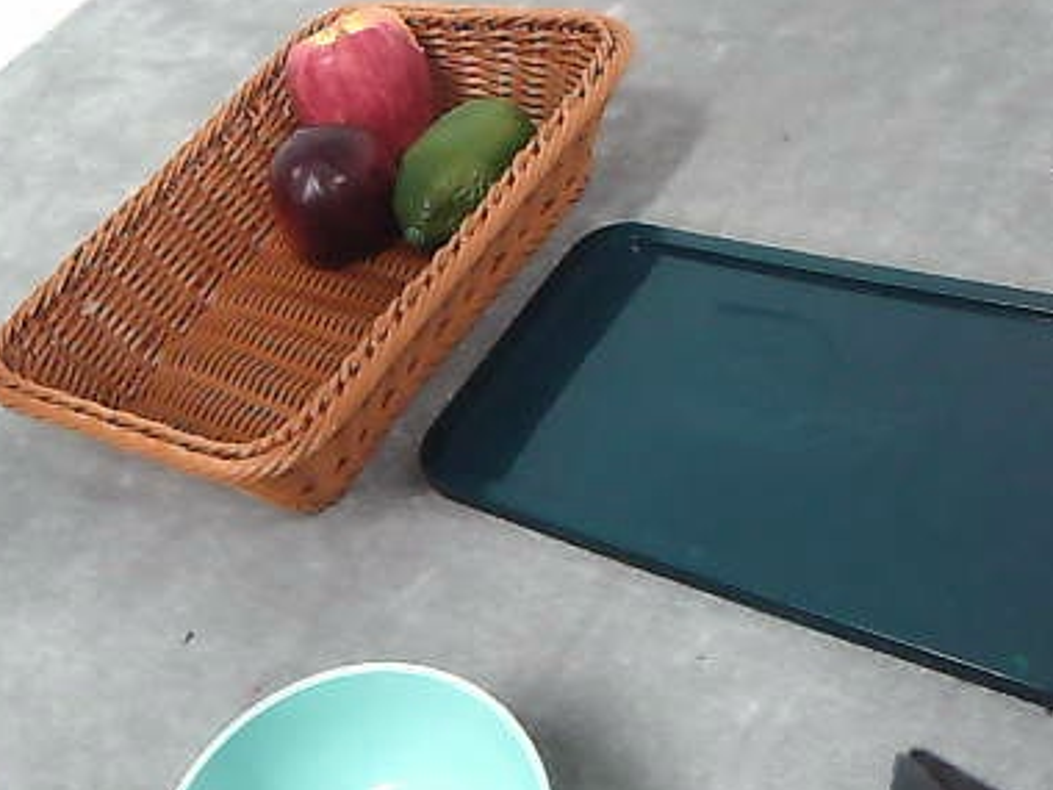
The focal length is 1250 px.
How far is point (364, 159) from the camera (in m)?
0.556
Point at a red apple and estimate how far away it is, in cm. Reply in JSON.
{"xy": [358, 65], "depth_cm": 58.2}
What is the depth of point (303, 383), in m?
0.547
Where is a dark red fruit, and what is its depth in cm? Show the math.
Pixel: (331, 189)
Edge pixels: (330, 125), (336, 266)
Size in pixels = √((336 - 330)² + (266 - 125)²) = 141 px
Real size ≈ 6.2 cm
Distance from the camera = focal length · real size / size in pixels = 1250 · 6.2 / 141 = 55.0 cm
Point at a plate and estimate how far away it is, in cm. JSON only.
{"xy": [852, 455], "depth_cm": 44.3}
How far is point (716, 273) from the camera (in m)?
0.524
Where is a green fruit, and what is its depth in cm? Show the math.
Pixel: (464, 164)
Edge pixels: (400, 229), (508, 98)
Size in pixels = √((508 - 400)² + (229 - 98)²) = 170 px
Real size ≈ 7.6 cm
Distance from the camera = focal length · real size / size in pixels = 1250 · 7.6 / 170 = 55.9 cm
